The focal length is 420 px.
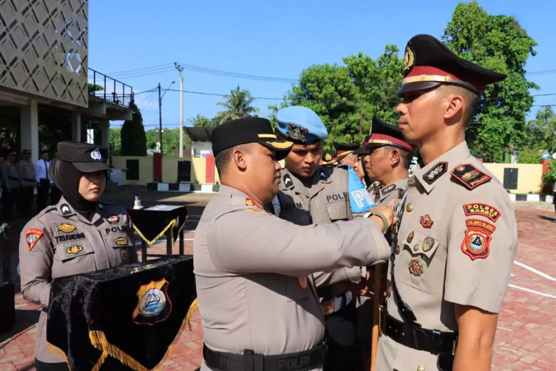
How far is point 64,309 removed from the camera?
235 centimetres

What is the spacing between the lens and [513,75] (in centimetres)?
3111

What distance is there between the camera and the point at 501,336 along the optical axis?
15.9ft

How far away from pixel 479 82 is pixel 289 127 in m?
1.29

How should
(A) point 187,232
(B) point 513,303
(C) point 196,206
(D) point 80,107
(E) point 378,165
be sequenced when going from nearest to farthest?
(E) point 378,165 → (B) point 513,303 → (A) point 187,232 → (C) point 196,206 → (D) point 80,107

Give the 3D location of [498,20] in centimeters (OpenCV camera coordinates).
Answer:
(1666, -1243, 3192)

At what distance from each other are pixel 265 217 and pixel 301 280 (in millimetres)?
380

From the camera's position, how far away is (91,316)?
2.37m

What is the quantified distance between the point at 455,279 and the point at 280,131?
1.66 meters

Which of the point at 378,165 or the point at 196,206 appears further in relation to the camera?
the point at 196,206

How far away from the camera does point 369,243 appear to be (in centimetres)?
154

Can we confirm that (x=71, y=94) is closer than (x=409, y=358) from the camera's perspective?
No

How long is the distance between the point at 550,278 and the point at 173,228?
6381 mm

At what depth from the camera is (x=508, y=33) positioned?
105ft

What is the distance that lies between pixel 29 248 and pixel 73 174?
523mm

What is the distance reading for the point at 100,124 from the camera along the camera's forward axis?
28156 millimetres

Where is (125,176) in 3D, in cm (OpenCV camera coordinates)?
(-1028, -63, 2856)

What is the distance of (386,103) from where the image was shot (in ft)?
113

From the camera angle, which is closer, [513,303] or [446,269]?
[446,269]

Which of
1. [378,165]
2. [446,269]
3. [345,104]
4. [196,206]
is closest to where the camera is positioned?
[446,269]

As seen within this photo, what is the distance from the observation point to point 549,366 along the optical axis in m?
4.12

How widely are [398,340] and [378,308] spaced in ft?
1.53

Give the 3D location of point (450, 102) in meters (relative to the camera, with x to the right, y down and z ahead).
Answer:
(0.69, -0.34, 1.70)
